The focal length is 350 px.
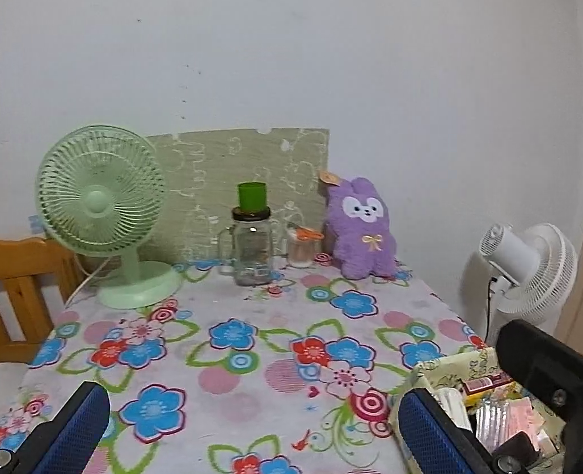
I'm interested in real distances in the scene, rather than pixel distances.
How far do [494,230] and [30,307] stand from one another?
1160mm

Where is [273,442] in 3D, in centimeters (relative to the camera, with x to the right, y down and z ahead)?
(-1.5, 21.2, 31.8)

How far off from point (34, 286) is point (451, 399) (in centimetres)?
84.2

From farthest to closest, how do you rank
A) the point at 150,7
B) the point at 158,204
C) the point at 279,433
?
the point at 150,7, the point at 158,204, the point at 279,433

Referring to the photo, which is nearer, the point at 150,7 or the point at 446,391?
the point at 446,391

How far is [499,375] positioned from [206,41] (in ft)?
2.389

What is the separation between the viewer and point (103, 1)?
0.527 m

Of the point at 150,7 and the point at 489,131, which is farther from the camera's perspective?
the point at 489,131

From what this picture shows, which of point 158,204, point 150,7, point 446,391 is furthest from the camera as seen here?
point 150,7

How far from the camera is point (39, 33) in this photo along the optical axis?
0.507 metres

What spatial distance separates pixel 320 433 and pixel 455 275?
0.756 metres

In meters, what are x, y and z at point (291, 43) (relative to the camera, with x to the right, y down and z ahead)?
(0.011, -0.406, 0.653)

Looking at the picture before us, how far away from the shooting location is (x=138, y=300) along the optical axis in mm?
572

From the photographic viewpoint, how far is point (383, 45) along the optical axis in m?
0.689

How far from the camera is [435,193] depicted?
32.87 inches

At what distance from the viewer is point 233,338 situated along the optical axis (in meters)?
0.491

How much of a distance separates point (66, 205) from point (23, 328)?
0.495 m

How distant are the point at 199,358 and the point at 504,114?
960 mm

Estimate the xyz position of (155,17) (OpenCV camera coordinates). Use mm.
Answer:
(-255, -460, 571)

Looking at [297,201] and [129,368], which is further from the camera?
[297,201]

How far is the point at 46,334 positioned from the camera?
69.0 cm

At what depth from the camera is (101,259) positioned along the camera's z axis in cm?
69.9

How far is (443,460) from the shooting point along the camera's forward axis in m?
0.074
